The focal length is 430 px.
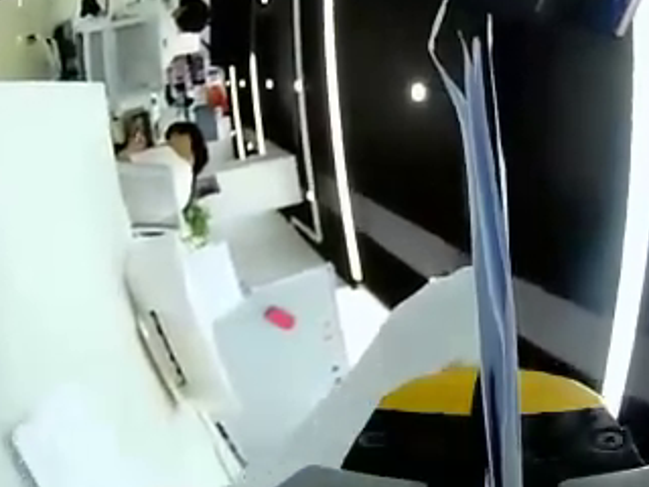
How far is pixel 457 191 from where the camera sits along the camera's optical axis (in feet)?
10.67

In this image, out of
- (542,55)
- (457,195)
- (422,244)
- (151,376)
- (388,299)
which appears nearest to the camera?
(151,376)

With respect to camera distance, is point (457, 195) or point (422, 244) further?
point (422, 244)

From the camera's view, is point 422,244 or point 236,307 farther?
point 422,244

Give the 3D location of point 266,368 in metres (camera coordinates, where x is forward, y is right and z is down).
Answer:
(1.543, -0.236, 0.455)

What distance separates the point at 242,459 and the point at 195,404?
2.620 feet

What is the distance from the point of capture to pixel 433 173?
11.419 feet

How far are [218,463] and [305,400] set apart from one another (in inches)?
23.43

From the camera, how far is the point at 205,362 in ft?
3.33

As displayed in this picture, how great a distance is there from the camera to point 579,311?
2.53 metres

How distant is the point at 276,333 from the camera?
1502 millimetres

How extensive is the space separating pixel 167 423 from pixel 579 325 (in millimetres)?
2715

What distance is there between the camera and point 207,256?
1.24 meters

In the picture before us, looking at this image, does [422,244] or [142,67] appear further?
[422,244]

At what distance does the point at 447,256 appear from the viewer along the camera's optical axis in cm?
368.1

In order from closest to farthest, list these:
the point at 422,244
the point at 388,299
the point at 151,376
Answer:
the point at 151,376 → the point at 422,244 → the point at 388,299

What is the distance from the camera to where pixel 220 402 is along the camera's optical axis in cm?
105.4

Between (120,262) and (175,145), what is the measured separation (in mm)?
1372

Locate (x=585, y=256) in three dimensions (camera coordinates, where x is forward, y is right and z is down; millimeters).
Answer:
(2334, 1608, 124)

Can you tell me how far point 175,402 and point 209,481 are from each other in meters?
0.20

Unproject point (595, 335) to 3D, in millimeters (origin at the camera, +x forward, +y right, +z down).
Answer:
(2457, 1769, 702)

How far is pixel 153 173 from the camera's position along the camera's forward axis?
5.737 ft

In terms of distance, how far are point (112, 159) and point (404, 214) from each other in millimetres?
3356
